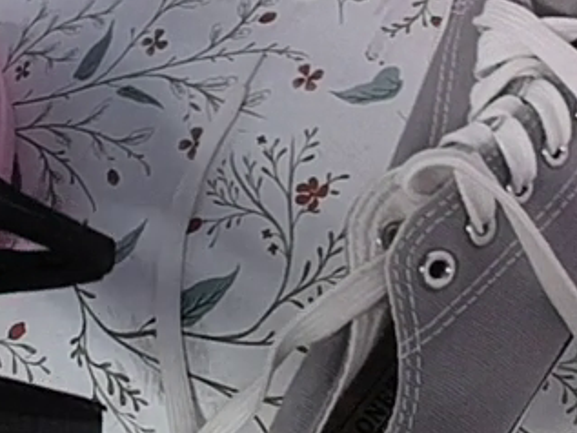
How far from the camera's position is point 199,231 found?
0.803 feet

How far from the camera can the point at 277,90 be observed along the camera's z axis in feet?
0.824

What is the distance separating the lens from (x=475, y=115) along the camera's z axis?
0.165 m

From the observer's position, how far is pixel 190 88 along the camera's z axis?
10.49 inches

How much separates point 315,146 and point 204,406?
10.7 centimetres

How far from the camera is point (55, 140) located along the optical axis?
0.287 m

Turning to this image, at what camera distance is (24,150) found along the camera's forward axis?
293 millimetres

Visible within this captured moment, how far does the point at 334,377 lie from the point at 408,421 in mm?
23

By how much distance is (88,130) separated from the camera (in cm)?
28.1

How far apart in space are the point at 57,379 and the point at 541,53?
0.223 meters

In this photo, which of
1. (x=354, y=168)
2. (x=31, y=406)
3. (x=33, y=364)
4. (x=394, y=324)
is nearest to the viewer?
(x=31, y=406)

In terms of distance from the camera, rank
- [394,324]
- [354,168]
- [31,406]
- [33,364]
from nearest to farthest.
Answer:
[31,406]
[394,324]
[354,168]
[33,364]

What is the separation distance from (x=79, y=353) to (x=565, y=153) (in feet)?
0.659

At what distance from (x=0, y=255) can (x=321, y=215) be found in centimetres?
11.5

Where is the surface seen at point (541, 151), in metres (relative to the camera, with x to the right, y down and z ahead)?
(0.068, -0.017, 0.157)

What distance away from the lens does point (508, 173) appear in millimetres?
151

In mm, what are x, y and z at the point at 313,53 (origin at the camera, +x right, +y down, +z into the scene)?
(11, -67, 250)

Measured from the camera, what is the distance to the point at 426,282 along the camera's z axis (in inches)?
5.80

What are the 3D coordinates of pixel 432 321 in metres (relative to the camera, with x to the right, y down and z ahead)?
(0.036, 0.026, 0.149)

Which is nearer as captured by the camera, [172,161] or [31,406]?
[31,406]

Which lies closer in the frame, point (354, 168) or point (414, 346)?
point (414, 346)

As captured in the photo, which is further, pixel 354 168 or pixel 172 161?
pixel 172 161

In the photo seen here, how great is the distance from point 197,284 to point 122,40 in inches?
5.24
